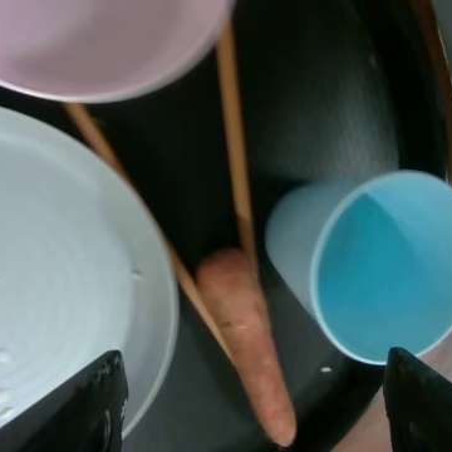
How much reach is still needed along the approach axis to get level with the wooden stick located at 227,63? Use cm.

14.8 centimeters

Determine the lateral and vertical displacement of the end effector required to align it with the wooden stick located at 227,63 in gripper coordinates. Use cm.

left by 1.5 centimeters, then up by 5.6 centimeters

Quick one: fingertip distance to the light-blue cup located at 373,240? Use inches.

5.4 inches

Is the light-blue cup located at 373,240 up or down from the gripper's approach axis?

down

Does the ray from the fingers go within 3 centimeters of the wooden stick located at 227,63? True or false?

false

